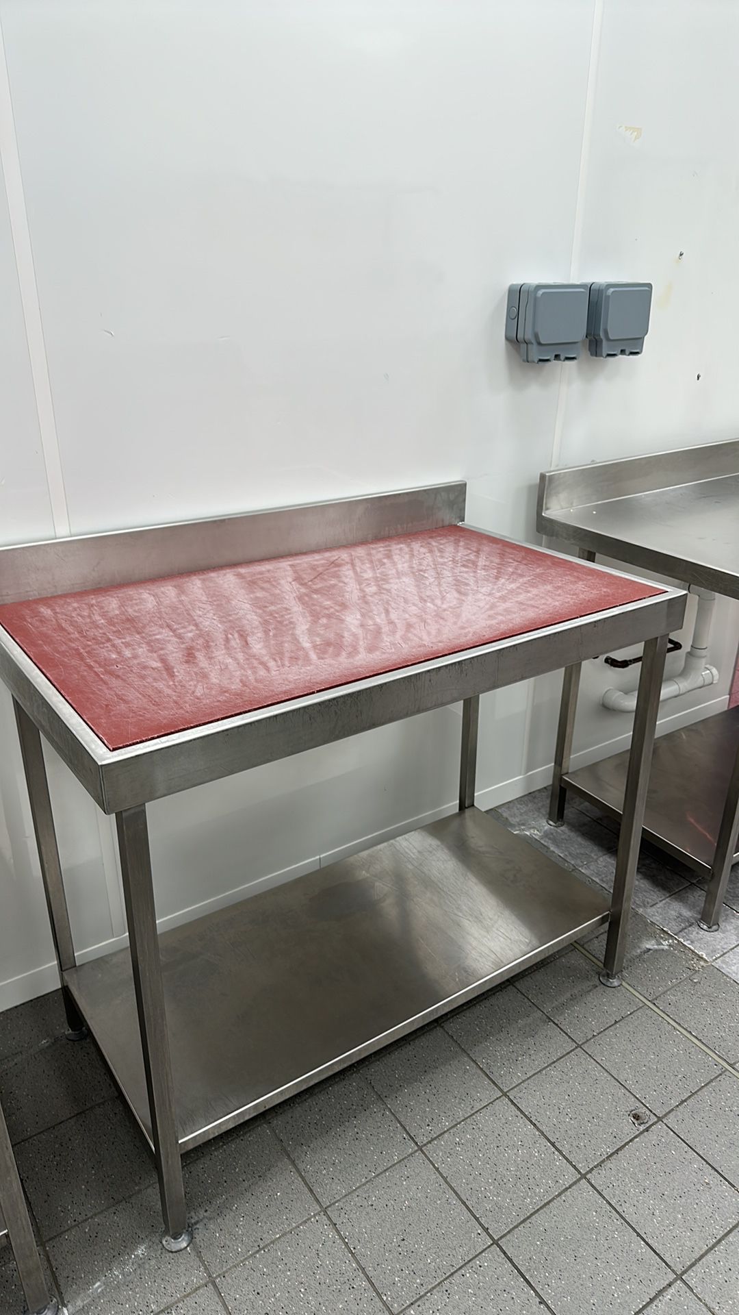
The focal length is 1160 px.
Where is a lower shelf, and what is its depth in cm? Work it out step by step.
Location: (333, 967)
Edge pixels: (108, 1061), (570, 872)
Span in pixels = √((570 − 108)² + (1061 − 872)²) = 499 px
Real span ≈ 95.4 cm
Depth = focal length × real span ÷ span in pixels = 1160 × 95.4 ÷ 499 = 221.8 cm
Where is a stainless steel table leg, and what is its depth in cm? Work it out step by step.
Location: (151, 1022)
Edge pixels: (128, 809), (179, 1247)
Span in pixels = √((179 − 128)² + (1247 − 809)²) = 441 px
Real span ≈ 64.9 cm
Depth = focal length × real span ÷ span in pixels = 1160 × 64.9 ÷ 441 = 170.7 cm
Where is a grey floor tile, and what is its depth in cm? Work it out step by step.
Location: (243, 1197)
Edge pixels: (206, 1264), (275, 1137)
Span in pixels = √((275 − 206)² + (1264 − 1137)²) = 145 px
Real span ≈ 24.0 cm
Depth = focal length × real span ÷ span in pixels = 1160 × 24.0 ÷ 145 = 192.0 cm
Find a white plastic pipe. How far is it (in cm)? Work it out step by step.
Location: (689, 668)
Edge pixels: (631, 711), (714, 593)
Span in pixels = √((714 − 631)² + (711 − 593)²) = 144 px
Real span ≈ 37.7 cm
Depth = focal length × real span ÷ span in pixels = 1160 × 37.7 ÷ 144 = 303.7 cm
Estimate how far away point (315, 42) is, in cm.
199.1
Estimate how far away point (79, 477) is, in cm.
200.7
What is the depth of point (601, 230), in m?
2.467
